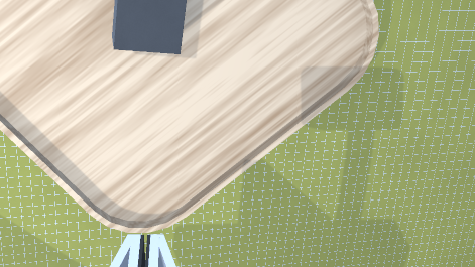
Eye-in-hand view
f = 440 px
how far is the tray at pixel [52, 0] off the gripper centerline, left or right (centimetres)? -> Left: 8.7 centimetres.
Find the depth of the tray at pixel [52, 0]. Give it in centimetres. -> Roughly 33.9 centimetres.
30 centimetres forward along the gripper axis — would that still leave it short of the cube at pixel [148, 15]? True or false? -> False.
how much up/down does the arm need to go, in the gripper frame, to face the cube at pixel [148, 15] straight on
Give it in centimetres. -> Up: 0.4 centimetres.
